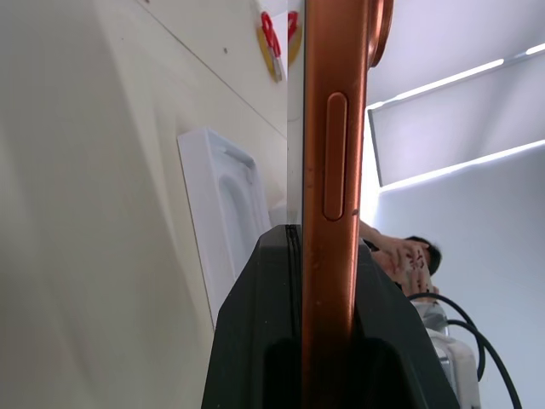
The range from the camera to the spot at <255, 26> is fifty-nine centimetres.
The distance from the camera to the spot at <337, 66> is six centimetres.
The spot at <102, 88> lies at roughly seventeen centimetres from the camera.
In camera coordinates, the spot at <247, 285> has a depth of seven centimetres.
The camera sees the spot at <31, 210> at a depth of eleven centimetres.
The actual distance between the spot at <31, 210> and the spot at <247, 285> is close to nine centimetres.
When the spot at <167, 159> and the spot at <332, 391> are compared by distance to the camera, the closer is the spot at <332, 391>.
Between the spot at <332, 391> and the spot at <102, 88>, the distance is seventeen centimetres.
